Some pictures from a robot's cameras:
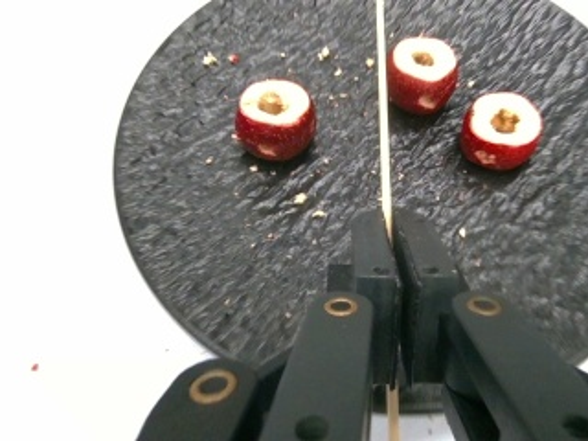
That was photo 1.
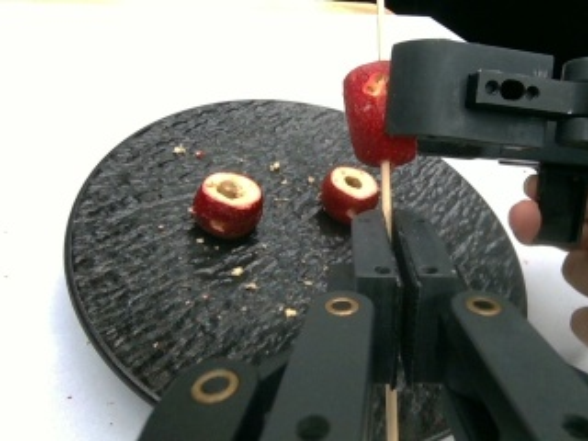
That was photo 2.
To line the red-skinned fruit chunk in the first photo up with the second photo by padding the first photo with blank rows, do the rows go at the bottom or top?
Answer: Top
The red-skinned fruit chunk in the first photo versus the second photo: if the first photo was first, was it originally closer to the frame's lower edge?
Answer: No
